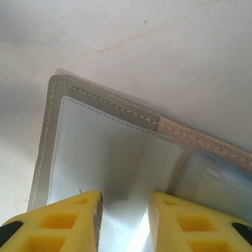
In image space, the end effector points at the card holder near 98,147 after moving up.
The along-axis distance from the fingertips to the card holder near 98,147 works out to 0.7in.
